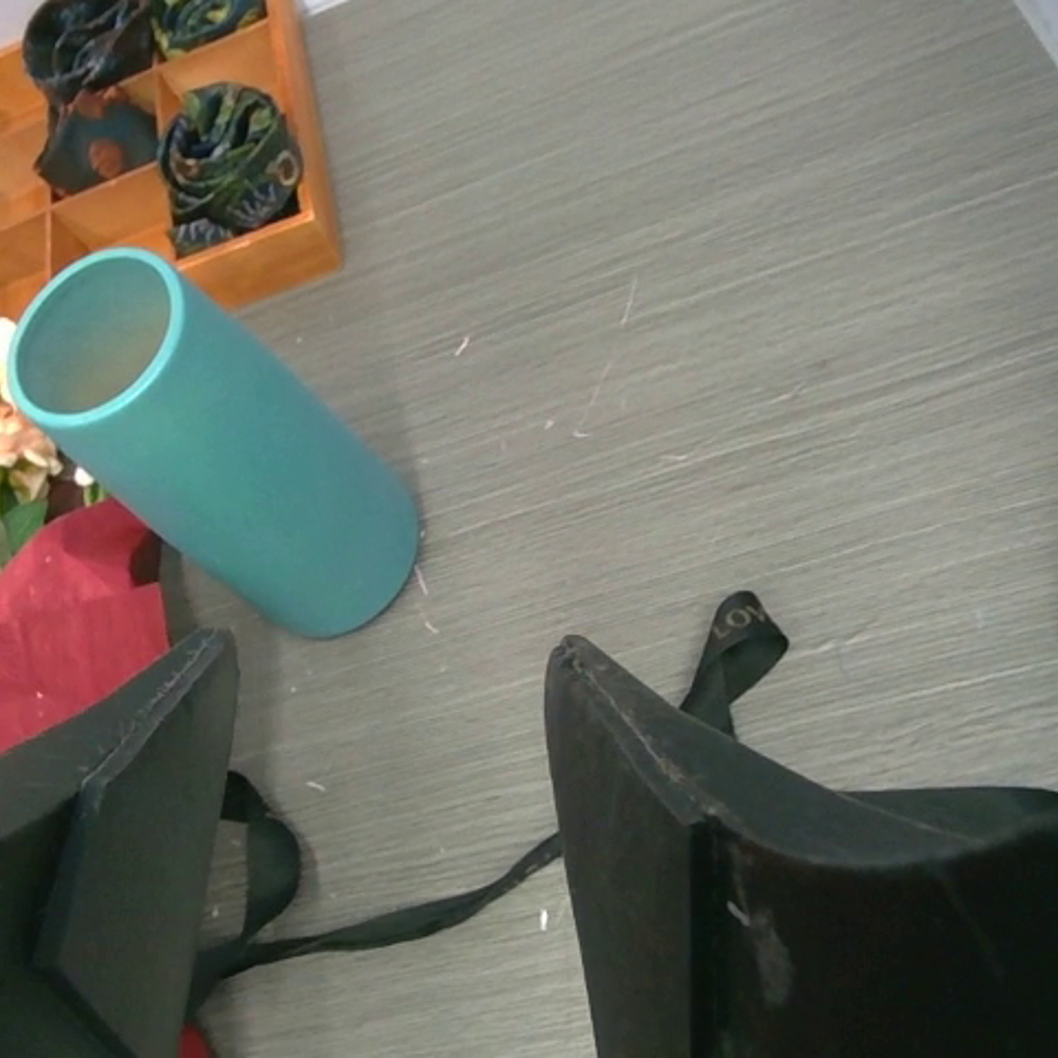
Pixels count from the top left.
Question: How much distance separates the camera from the vase near [164, 397]? (Unit: millimetres)
Answer: About 308 mm

Question: Not the length, the width: how wide is the vase near [164, 397]? (Unit: millimetres)
Answer: About 78 mm

Question: What's the z-distance of the dark red paper from the camera? (Unit: millimetres)
Answer: About 459 mm

